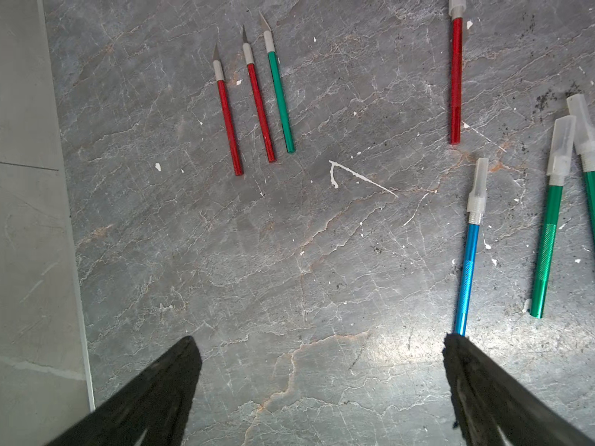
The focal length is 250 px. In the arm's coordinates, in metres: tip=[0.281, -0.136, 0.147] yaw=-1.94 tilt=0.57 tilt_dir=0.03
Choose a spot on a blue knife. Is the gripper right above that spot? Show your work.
Blue knife: pixel (468, 270)
Where the gripper would land: (359, 280)
Offset right in the image ~ 0.086 m
Offset up in the image ~ 0.012 m
Image right, in the arm's axes = (cos(yaw), sin(yaw)) = (cos(-1.94), sin(-1.94)) = (-0.361, -0.933)
Image up, in the arm's axes = (-sin(yaw), cos(yaw)) = (0.933, -0.361)
Move = offset right * image right + offset up * image up = 0.086 * (-0.361, -0.933) + 0.012 * (0.933, -0.361) = (-0.020, -0.085) m
Target = tip + move = (0.281, -0.136) + (-0.020, -0.085) = (0.261, -0.221) m
Length of the move = sqrt((-0.020)**2 + (-0.085)**2) = 0.087 m
Lined up (within 0.02 m)? 0.087 >= 0.02, so no
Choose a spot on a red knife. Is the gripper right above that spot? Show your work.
Red knife: pixel (456, 77)
Where the gripper would land: (359, 280)
Offset right in the image ~ 0.081 m
Offset up in the image ~ 0.158 m
Image right, in the arm's axes = (cos(yaw), sin(yaw)) = (cos(-1.94), sin(-1.94)) = (-0.361, -0.933)
Image up, in the arm's axes = (-sin(yaw), cos(yaw)) = (0.933, -0.361)
Move = offset right * image right + offset up * image up = 0.081 * (-0.361, -0.933) + 0.158 * (0.933, -0.361) = (0.118, -0.133) m
Target = tip + move = (0.281, -0.136) + (0.118, -0.133) = (0.399, -0.269) m
Length of the move = sqrt(0.118**2 + (-0.133)**2) = 0.178 m
Lined up (within 0.02 m)? 0.178 >= 0.02, so no
